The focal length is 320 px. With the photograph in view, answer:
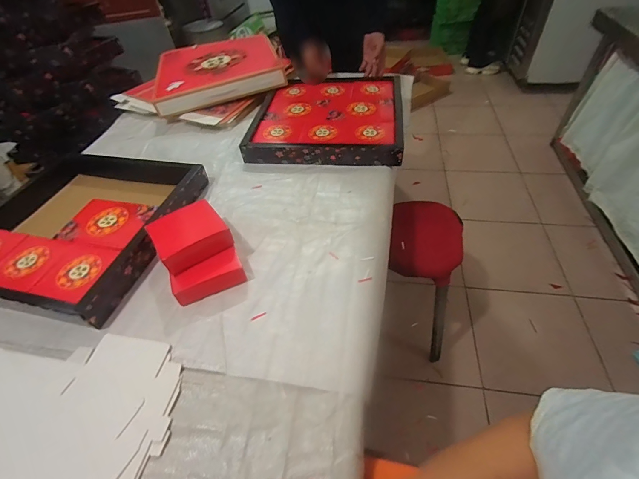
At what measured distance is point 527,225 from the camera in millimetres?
1399

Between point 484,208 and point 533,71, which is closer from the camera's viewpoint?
point 484,208

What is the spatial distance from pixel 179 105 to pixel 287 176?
1.508 ft

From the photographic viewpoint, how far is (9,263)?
2.077 feet

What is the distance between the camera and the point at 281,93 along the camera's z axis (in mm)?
1056

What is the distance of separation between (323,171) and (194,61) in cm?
73.9

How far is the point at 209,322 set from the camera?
57.4 centimetres

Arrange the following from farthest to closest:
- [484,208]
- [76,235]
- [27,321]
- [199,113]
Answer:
1. [484,208]
2. [199,113]
3. [76,235]
4. [27,321]

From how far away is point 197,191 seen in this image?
0.789 metres

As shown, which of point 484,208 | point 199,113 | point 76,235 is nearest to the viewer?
point 76,235

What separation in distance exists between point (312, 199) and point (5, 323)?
0.648 meters

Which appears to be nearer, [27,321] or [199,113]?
[27,321]

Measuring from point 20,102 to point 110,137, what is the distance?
0.286 metres

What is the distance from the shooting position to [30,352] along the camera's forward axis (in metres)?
0.556

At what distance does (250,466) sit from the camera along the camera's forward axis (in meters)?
0.425

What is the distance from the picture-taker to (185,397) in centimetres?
49.0

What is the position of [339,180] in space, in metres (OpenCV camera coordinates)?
(0.051, -0.150, 0.815)

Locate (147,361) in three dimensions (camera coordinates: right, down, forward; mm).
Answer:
(-283, 200, 529)

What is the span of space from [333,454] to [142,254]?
0.508 meters

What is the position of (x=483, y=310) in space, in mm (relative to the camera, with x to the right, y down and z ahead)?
(595, 258, 1163)

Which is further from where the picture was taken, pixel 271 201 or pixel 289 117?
pixel 289 117

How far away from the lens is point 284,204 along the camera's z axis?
773mm

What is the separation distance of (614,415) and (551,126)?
1.935m
